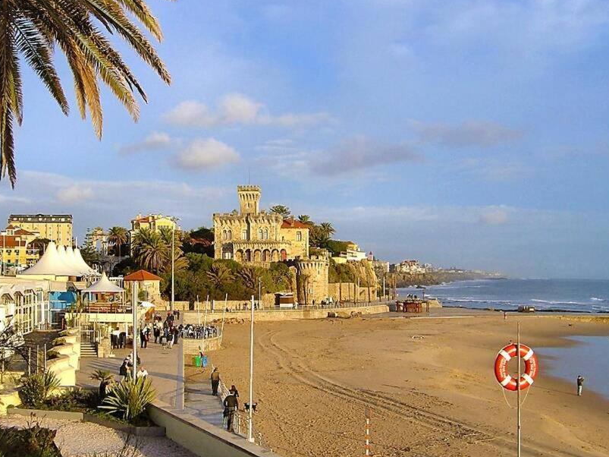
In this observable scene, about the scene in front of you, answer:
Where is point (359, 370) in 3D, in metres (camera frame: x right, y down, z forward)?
(2.42, 6.32, 27.76)

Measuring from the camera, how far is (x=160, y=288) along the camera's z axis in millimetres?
59530

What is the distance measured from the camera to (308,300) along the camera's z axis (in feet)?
226

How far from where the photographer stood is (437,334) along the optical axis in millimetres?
47284

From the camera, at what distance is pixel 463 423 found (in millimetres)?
17947

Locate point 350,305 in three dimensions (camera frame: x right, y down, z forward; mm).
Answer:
(4950, 8242, 66905)

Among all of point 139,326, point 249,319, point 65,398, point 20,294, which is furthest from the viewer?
point 249,319

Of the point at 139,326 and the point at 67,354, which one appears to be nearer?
the point at 67,354

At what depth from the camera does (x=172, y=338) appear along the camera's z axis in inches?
1119

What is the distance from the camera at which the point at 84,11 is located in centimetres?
771

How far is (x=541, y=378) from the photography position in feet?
94.7

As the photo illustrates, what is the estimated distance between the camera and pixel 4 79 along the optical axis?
6.68 meters

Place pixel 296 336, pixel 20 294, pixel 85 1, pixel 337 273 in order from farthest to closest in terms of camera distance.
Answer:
pixel 337 273 > pixel 296 336 > pixel 20 294 > pixel 85 1

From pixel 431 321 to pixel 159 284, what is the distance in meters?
25.7

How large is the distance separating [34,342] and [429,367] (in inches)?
730

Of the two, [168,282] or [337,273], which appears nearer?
[168,282]

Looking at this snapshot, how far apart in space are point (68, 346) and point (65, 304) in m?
13.4

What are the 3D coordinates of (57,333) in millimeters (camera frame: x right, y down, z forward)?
(-9457, 4021, 23915)

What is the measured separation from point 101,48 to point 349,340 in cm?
3443

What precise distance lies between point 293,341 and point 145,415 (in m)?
27.5

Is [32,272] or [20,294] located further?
[32,272]

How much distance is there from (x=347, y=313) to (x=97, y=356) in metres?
41.0

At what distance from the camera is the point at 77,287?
3320 centimetres
